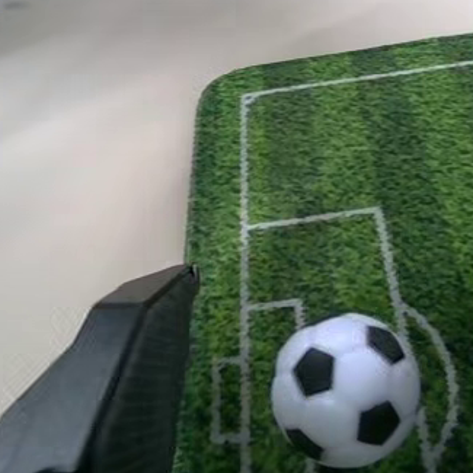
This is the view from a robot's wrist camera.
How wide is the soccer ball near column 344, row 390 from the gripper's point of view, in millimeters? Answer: 24 mm
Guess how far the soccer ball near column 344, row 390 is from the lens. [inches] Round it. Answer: 3 in
